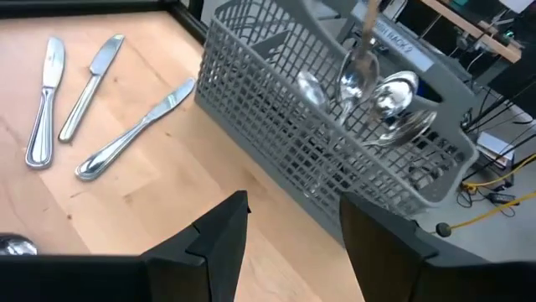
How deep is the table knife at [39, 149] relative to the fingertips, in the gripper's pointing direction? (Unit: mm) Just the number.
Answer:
156
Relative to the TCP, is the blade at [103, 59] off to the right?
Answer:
No.
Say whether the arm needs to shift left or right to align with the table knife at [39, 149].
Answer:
left
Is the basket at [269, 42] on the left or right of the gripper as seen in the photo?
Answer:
left
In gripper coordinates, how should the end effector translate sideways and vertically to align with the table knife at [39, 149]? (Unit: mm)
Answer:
241 to the left, then 37 down
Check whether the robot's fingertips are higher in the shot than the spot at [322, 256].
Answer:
Yes.
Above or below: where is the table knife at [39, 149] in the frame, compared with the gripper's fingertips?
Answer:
Above.
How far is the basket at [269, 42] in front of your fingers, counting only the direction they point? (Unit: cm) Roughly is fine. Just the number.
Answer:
27
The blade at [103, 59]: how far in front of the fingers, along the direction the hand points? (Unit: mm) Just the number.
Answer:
305
